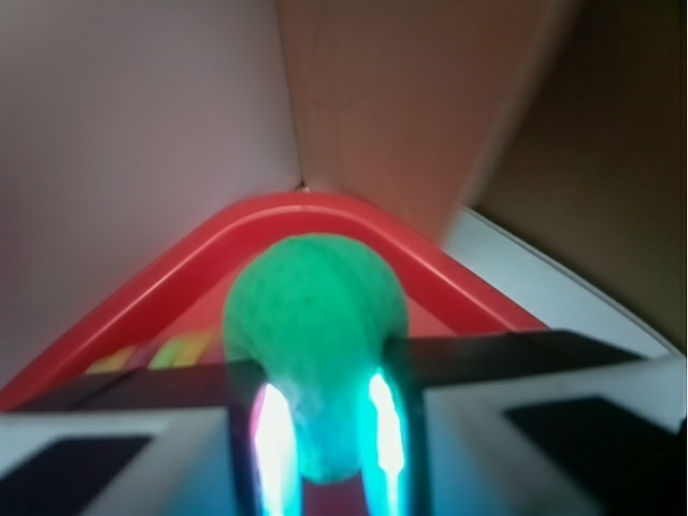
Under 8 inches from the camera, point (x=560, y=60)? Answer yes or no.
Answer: Yes
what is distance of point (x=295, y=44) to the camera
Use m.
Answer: 0.122 metres
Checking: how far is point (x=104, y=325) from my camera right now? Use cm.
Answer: 13.4 centimetres
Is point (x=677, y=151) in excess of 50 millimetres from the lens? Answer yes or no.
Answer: Yes
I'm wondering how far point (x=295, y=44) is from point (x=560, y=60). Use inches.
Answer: 3.4 inches
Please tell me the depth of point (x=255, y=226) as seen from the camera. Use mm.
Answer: 156 millimetres
